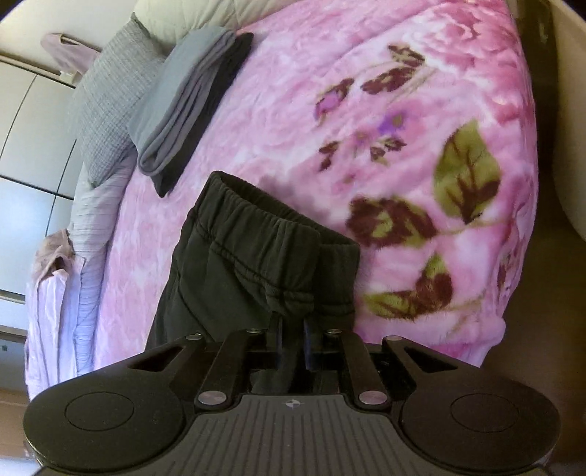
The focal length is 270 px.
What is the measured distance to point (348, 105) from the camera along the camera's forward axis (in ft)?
0.727

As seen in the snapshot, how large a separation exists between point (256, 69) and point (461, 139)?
33.7cm

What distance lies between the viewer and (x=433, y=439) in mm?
40

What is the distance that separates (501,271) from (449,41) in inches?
7.85

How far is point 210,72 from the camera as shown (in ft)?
1.234

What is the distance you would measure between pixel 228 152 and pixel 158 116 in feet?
0.605

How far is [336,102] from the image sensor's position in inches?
9.17

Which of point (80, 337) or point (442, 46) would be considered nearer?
point (442, 46)

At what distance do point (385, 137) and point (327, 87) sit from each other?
0.103 metres

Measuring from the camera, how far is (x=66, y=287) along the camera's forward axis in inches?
22.59

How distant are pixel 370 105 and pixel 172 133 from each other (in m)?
0.339

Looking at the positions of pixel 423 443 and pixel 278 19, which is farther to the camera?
pixel 278 19

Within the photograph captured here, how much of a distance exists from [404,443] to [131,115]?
0.779m

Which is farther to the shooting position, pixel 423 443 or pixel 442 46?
pixel 442 46

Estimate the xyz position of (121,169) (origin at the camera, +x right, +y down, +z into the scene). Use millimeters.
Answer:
(-516, -246, 668)

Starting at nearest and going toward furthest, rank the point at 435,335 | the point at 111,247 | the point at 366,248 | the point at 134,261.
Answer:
the point at 435,335 < the point at 366,248 < the point at 134,261 < the point at 111,247

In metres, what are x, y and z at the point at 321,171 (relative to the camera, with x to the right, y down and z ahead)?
(0.023, -0.070, 0.229)

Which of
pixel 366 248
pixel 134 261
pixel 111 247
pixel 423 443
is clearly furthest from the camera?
pixel 111 247

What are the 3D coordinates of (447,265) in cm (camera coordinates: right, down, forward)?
(9.3, 0.8, 15.0)

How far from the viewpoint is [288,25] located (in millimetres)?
327

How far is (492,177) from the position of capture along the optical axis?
138 millimetres

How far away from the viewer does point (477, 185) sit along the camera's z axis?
0.143 m

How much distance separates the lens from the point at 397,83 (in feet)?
0.617
